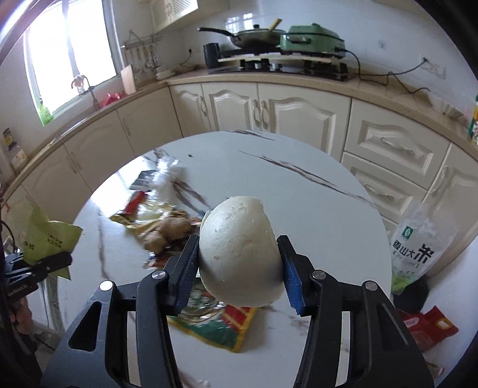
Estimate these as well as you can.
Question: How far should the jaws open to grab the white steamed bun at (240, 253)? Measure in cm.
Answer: Around 4.6 centimetres

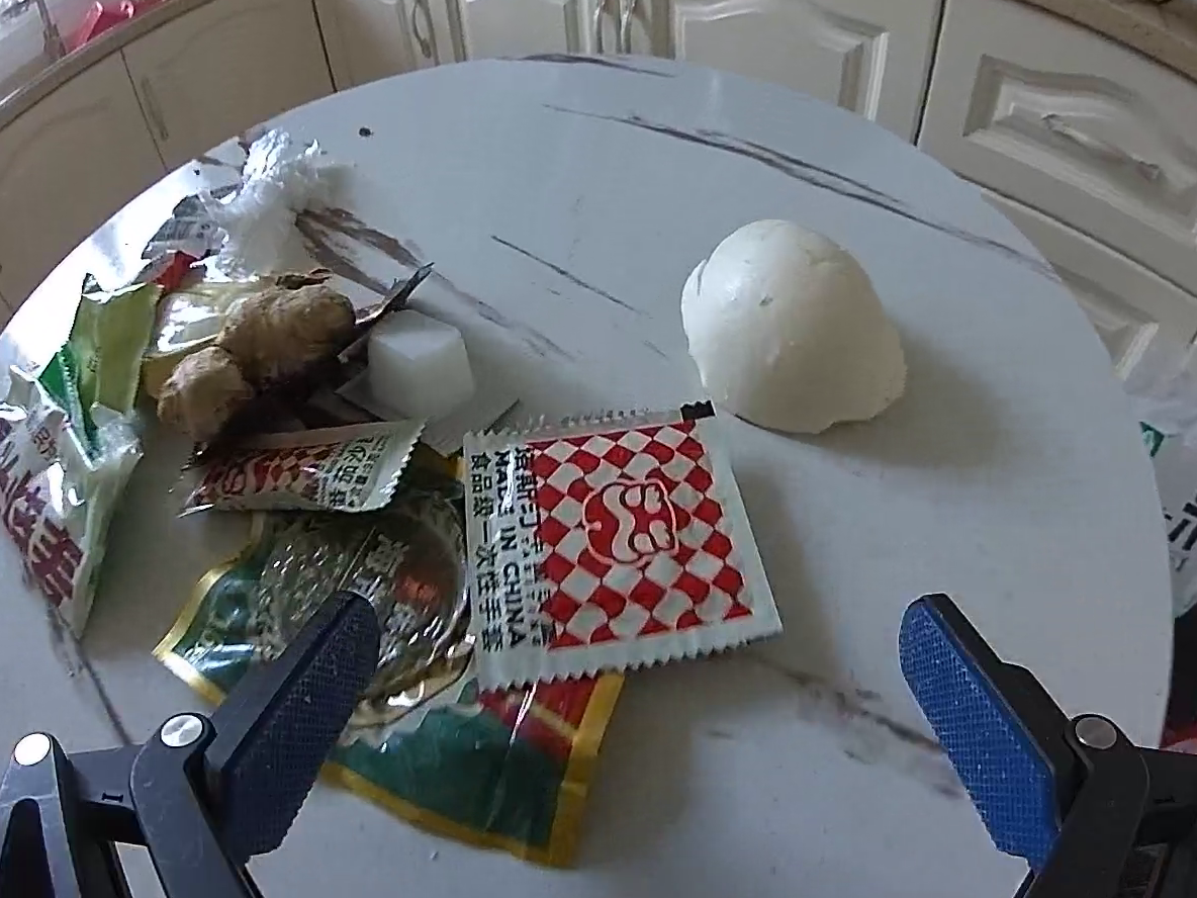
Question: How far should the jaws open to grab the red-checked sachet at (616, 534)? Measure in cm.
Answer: Around 6.3 centimetres

